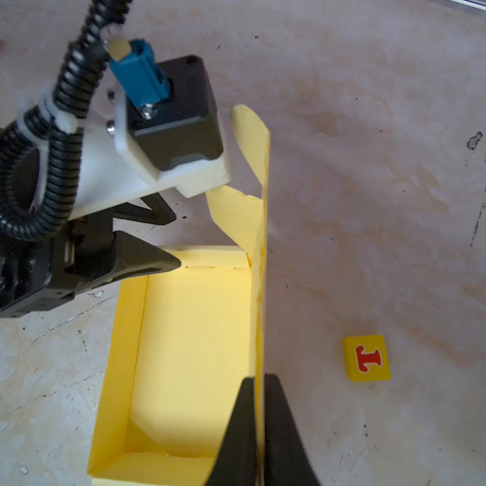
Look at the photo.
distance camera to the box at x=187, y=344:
245 millimetres
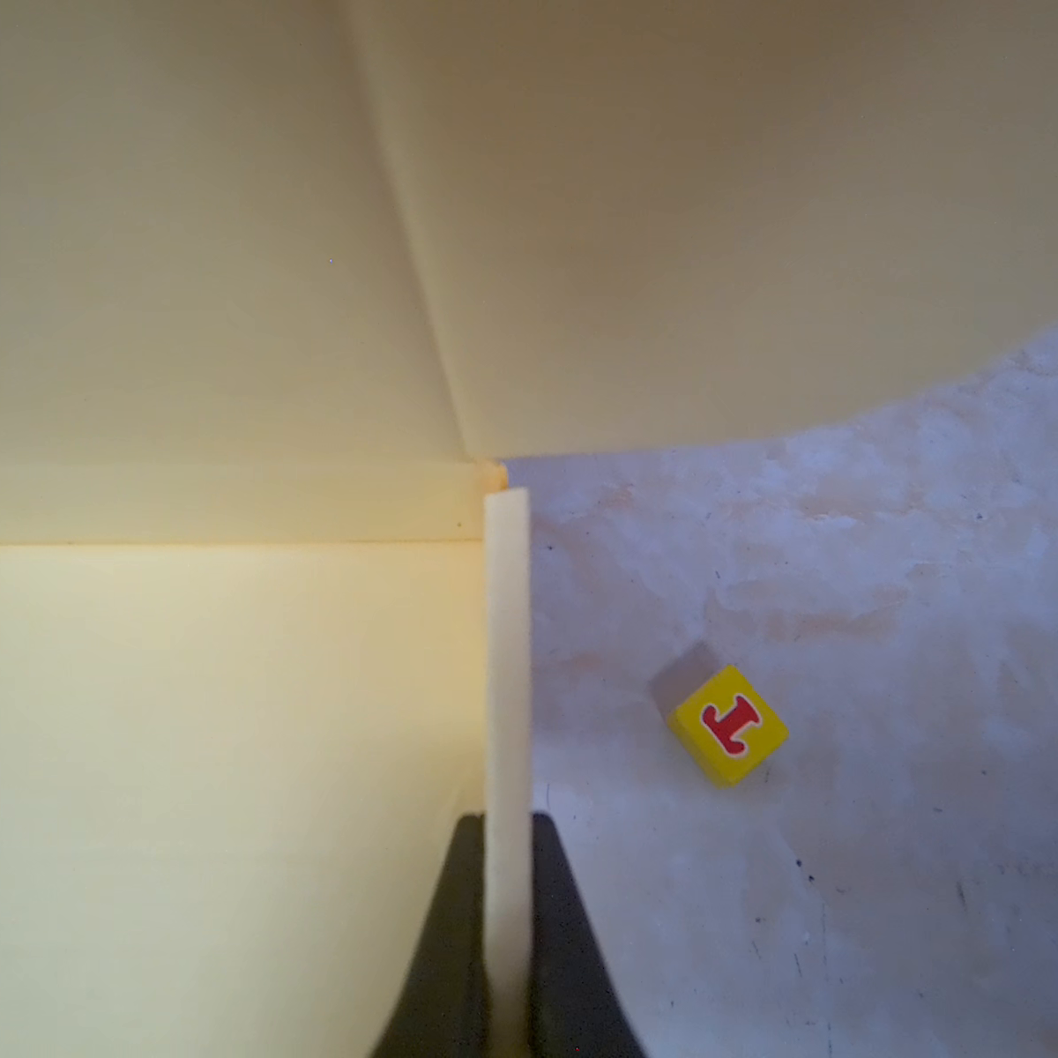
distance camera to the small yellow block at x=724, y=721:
213 millimetres
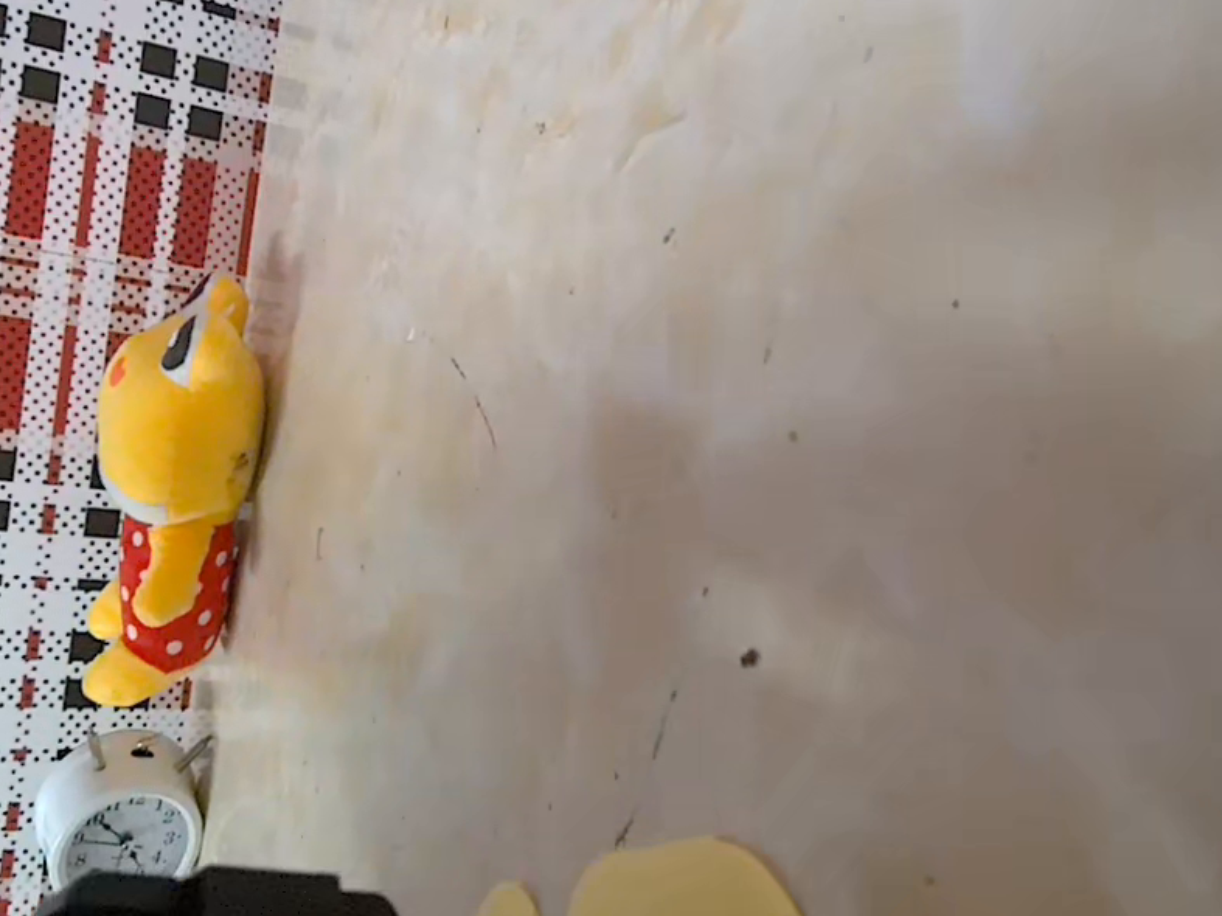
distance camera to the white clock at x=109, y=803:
562 millimetres
